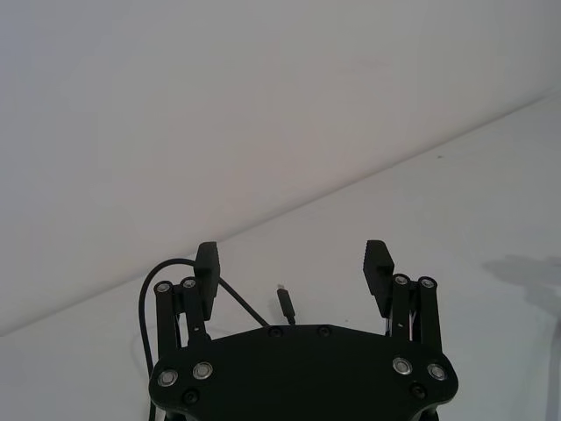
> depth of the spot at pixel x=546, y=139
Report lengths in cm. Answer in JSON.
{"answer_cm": 60.8}
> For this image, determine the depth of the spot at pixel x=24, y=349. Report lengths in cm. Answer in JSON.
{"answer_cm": 37.9}
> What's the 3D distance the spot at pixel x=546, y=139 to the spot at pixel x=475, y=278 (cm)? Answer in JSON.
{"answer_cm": 42.6}
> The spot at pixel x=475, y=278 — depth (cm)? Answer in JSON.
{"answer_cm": 35.0}
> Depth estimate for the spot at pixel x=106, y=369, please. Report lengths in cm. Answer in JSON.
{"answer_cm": 35.0}
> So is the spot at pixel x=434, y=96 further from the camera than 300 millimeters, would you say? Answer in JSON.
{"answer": true}
